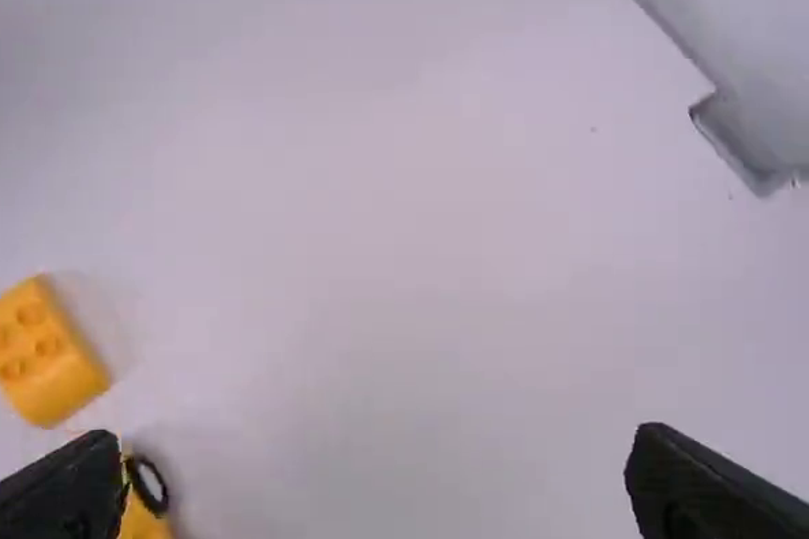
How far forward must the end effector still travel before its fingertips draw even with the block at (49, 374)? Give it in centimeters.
About 10.5 centimeters, forward only.

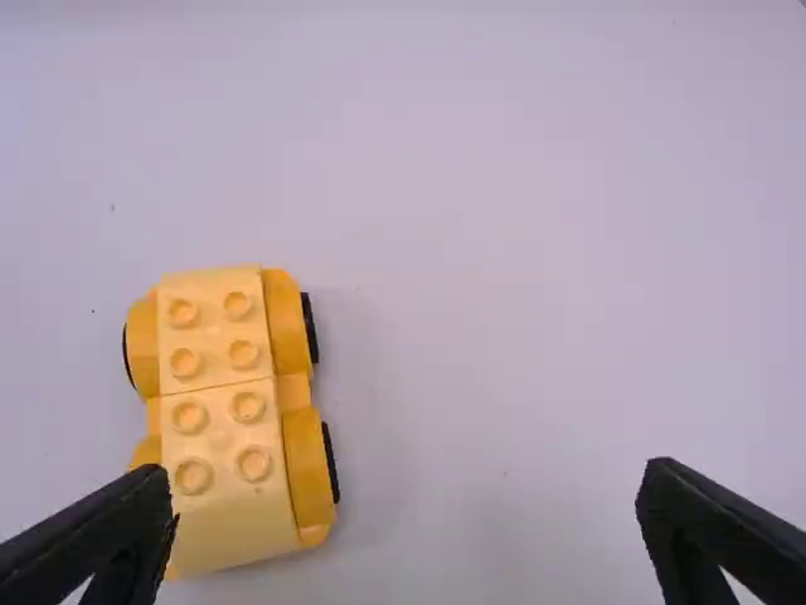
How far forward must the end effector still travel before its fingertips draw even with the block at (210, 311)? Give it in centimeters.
About 6.6 centimeters, forward only.

